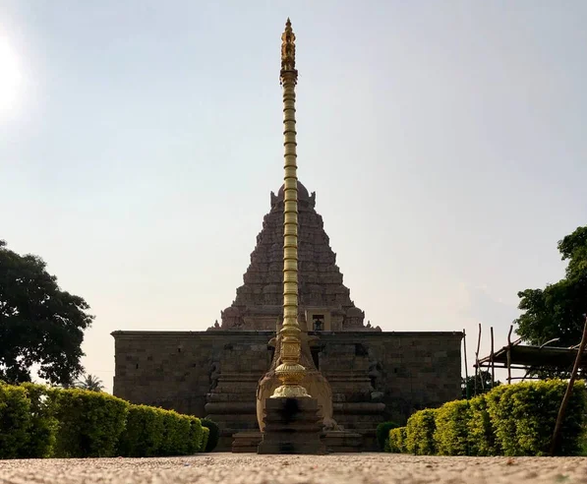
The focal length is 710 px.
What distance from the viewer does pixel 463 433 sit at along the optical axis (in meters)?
14.0

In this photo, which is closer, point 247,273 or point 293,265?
point 293,265

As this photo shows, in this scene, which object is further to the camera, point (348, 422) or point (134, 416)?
point (348, 422)

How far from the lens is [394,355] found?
34.0 metres

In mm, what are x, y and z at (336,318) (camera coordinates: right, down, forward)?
(3016, 5312, 49494)

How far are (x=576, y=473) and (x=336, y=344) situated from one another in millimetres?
30692

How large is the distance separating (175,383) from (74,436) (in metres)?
20.7

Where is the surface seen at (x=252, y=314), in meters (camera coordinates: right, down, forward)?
(-2.85, 4.99, 49.00)

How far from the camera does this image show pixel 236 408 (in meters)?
29.5

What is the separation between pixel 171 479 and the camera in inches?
139

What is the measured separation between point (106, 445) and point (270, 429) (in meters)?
3.34

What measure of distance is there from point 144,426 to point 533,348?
10364 mm

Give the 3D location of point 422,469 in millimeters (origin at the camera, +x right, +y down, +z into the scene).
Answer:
(676, 1195, 3727)

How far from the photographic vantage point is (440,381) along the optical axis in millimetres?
33334

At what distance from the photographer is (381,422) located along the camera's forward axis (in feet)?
98.2

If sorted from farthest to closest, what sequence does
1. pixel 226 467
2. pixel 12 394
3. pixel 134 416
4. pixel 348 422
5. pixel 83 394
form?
1. pixel 348 422
2. pixel 134 416
3. pixel 83 394
4. pixel 12 394
5. pixel 226 467

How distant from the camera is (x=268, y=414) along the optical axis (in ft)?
48.9

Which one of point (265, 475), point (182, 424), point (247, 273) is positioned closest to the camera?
point (265, 475)

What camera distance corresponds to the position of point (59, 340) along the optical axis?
3719 cm

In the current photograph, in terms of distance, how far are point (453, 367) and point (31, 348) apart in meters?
21.5

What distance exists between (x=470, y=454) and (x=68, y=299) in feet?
97.9

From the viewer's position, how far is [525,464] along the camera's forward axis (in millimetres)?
3963

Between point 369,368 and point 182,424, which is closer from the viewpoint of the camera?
point 182,424
